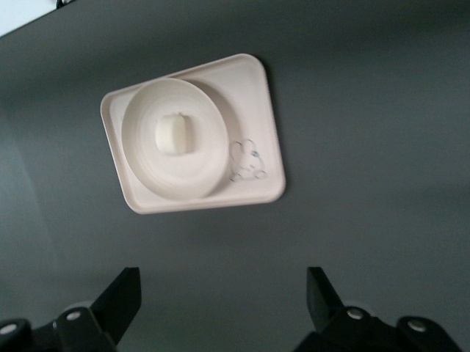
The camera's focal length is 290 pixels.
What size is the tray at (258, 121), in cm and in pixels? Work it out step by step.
Real size ~ 21.8 cm
Edges: (177, 72), (211, 207)
Size in the image = sqrt((211 - 177)**2 + (207 - 72)**2) = 139 px
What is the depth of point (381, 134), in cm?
36.4
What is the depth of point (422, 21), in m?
0.324
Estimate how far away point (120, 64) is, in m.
0.464
